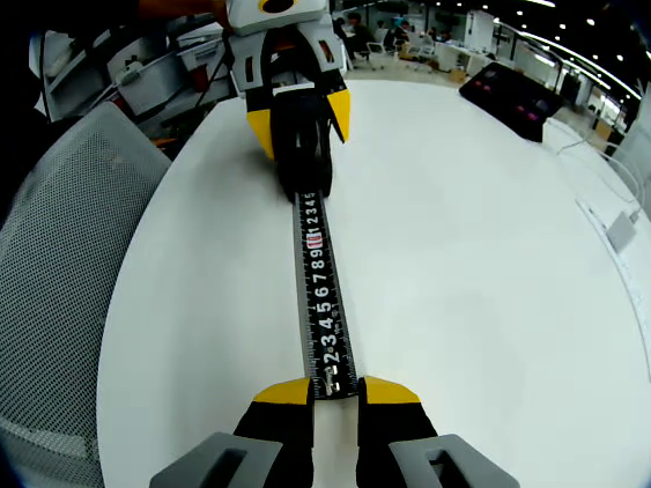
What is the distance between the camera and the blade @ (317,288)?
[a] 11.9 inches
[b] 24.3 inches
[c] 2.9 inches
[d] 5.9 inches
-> d
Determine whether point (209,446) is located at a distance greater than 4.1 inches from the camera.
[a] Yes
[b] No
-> b
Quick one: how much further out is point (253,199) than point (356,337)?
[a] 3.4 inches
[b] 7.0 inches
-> a
